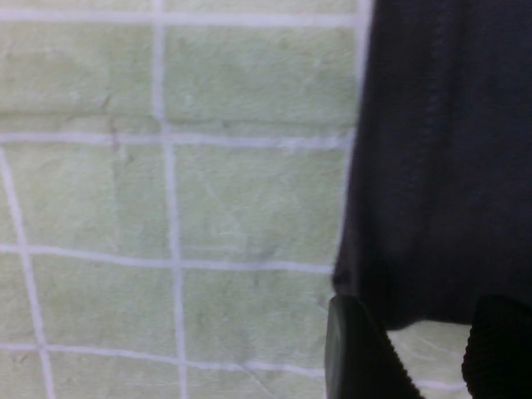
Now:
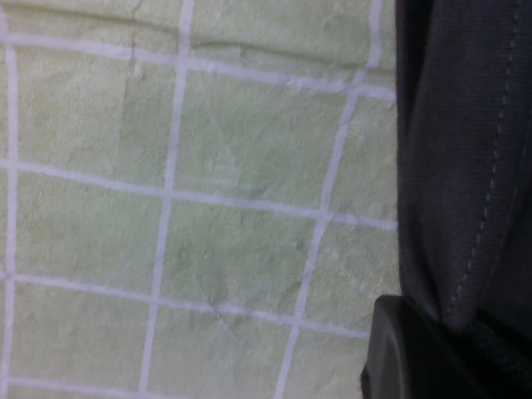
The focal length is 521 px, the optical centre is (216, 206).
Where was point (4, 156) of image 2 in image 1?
[14, 241]
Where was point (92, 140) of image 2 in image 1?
[92, 221]
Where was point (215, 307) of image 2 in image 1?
[243, 365]
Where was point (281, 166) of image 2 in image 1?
[289, 227]
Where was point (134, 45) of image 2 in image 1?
[114, 130]
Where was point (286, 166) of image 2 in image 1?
[295, 226]
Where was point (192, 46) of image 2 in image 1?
[172, 124]
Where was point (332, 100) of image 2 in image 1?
[335, 157]
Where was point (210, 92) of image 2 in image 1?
[202, 163]
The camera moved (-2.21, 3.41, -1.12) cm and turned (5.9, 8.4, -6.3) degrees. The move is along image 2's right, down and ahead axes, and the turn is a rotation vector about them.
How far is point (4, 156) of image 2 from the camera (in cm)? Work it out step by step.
Match in image 1: (14, 241)
Lens distortion: small
With the camera's turn undone = (14, 241) rotated by (-5.9, -8.4, 6.3) degrees = (-89, 271)
Disparity in y = 271 - 156 = 115 px
Pixels from centre = 271 - 206 = 65 px
Depth = (focal length · move down - pixels from centre · move ahead) / disparity = (521 · 3.41 - 65 · (-1.12)) / 115 = (1776.61 - (-72.8)) / 115 = 1849.41 / 115 = 16.1 cm
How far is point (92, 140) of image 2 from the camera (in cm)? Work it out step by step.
Match in image 1: (92, 221)
Lens distortion: small
With the camera's turn undone = (92, 221) rotated by (-5.9, -8.4, 6.3) degrees = (3, 258)
Disparity in y = 258 - 140 = 118 px
Pixels from centre = 258 - 206 = 52 px
Depth = (focal length · move down - pixels from centre · move ahead) / disparity = (521 · 3.41 - 52 · (-1.12)) / 118 = (1776.61 - (-58.24)) / 118 = 1834.85 / 118 = 15.5 cm
